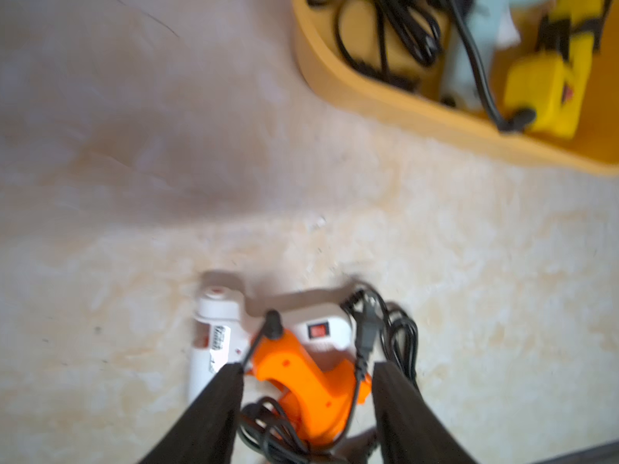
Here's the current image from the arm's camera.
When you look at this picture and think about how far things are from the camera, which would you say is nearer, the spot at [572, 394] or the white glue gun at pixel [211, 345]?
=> the white glue gun at pixel [211, 345]
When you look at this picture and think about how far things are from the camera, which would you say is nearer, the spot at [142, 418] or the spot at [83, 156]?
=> the spot at [83, 156]
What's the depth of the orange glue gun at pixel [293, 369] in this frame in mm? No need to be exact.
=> around 163mm
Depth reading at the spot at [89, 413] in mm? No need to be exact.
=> around 179mm
